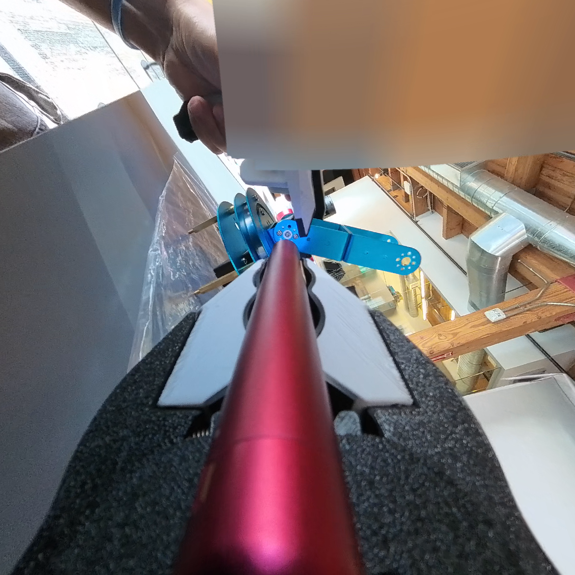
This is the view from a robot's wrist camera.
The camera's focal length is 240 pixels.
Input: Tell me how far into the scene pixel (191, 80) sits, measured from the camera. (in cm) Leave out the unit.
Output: 21.1
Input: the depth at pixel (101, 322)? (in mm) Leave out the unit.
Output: 122
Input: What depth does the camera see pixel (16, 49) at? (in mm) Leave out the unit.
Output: 1045
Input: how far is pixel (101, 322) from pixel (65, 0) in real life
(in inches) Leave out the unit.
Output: 11.5
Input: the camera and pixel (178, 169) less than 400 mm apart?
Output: yes
